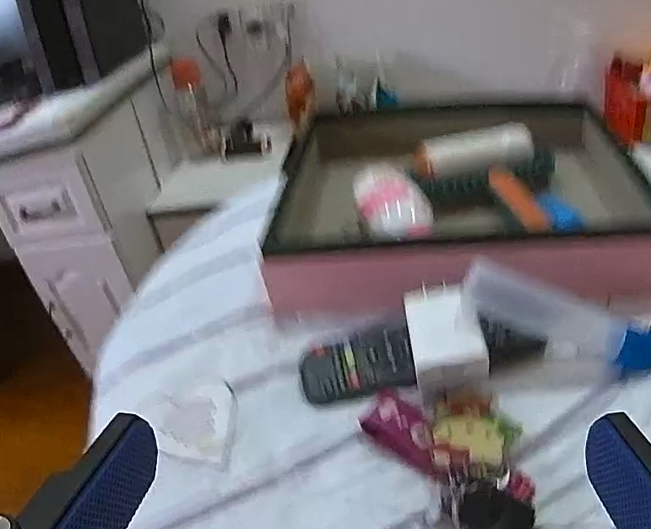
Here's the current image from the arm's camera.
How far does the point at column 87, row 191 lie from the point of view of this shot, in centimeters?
The camera is 91.8cm from the point at column 87, row 191.
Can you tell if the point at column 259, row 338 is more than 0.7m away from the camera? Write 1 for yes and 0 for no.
0
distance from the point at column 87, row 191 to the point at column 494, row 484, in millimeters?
~915mm
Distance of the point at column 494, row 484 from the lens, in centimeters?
About 21.2cm from the camera.
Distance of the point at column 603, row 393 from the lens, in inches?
10.0in or so.
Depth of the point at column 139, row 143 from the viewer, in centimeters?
Its depth is about 110.9cm.
